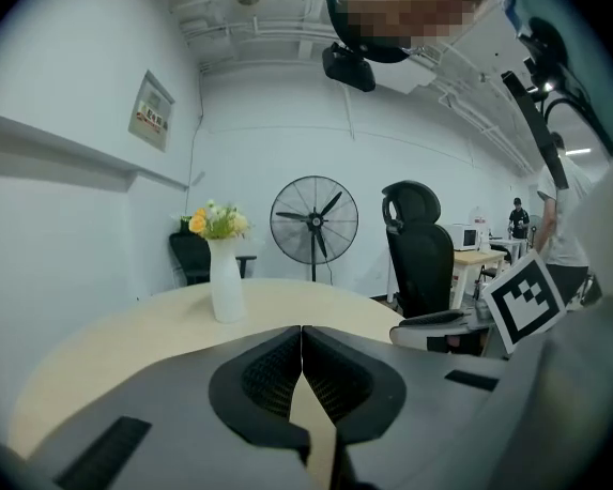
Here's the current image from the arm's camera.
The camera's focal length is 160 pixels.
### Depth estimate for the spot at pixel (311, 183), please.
1.39 meters

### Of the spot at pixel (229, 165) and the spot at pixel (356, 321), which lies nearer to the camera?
The spot at pixel (356, 321)

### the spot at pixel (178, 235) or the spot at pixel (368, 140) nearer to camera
The spot at pixel (178, 235)

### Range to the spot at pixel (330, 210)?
1.45 meters

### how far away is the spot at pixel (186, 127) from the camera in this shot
1.22 meters

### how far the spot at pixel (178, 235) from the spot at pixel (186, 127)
1.17 meters

